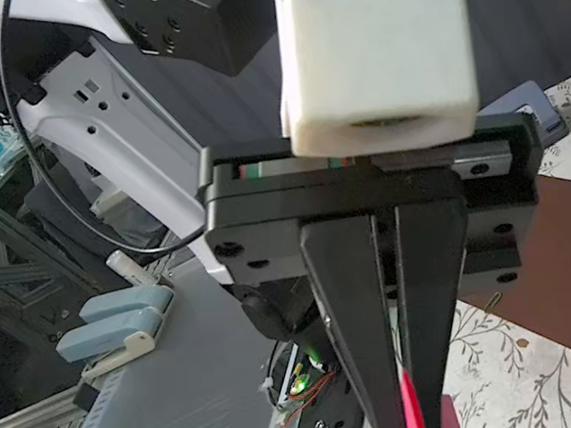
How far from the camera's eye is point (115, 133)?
1.539 ft

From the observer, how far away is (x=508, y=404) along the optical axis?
0.410 meters

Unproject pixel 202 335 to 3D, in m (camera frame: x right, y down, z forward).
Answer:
(-0.096, 0.147, 0.827)

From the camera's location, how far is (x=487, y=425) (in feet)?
1.351

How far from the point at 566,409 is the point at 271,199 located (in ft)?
1.030

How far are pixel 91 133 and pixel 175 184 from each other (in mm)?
65

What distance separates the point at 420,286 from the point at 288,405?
0.467 meters

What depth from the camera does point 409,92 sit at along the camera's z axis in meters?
0.093

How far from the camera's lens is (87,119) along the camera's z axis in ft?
1.521

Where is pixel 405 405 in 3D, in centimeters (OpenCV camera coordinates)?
(3.1, 4.5, 14.6)

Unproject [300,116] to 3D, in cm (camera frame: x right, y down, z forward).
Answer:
(0.3, -1.5, 9.6)

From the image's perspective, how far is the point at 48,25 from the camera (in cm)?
44.0

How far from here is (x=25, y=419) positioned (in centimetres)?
98.9

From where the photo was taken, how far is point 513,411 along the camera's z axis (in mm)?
402

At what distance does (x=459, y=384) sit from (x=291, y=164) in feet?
1.146

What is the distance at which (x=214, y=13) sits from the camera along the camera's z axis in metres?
0.242

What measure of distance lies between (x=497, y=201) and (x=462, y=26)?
91 millimetres

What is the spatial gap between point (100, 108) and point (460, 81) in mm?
411
